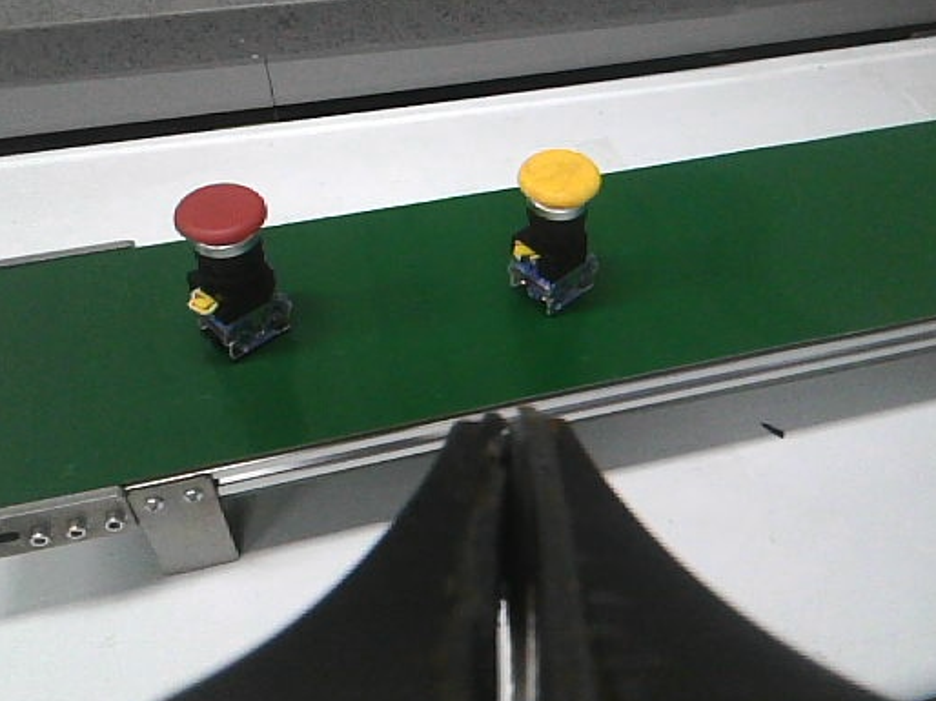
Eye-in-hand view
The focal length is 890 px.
1. As the camera sees it, on which side, left or right, is the red button near (221, 213) free to be touched without a sideways swipe also catching the yellow cap near (556, 177)?
Left
2. If paper is unrolled rightward across the image from beyond both, which of the yellow cap near (556, 177) or the red button near (221, 213) vanishes under it second?
The yellow cap
